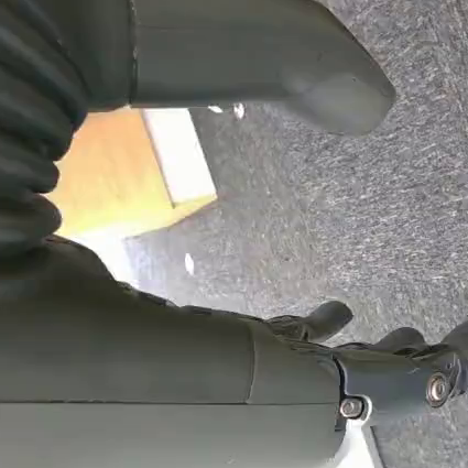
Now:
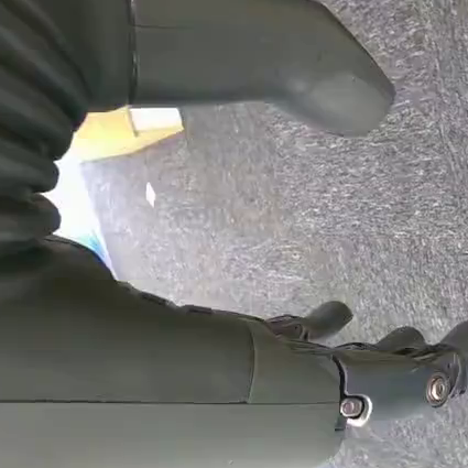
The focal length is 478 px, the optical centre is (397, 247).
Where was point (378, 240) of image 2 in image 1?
[415, 287]
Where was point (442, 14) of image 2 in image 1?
[459, 57]
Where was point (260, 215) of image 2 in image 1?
[296, 273]
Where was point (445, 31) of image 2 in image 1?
[464, 72]
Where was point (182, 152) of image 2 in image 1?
[217, 220]
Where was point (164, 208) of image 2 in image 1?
[203, 276]
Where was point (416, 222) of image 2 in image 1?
[453, 265]
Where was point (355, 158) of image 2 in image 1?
[385, 206]
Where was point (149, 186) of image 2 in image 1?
[187, 256]
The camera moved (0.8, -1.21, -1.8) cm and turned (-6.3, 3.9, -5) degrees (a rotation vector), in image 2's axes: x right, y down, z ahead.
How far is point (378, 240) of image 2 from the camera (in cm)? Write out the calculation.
In image 1: (415, 287)
Lens distortion: small
With the camera's turn undone = (415, 287) rotated by (6.3, -3.9, 5) degrees = (381, 234)
Disparity in y = 234 - 240 = -6 px, too small to triangulate
Depth ≈ 103.8 cm
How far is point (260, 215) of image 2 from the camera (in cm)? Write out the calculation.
In image 1: (296, 273)
Lens distortion: small
With the camera's turn undone = (296, 273) rotated by (6.3, -3.9, 5) degrees = (262, 210)
Disparity in y = 210 - 215 = -5 px, too small to triangulate
Depth ≈ 137.7 cm
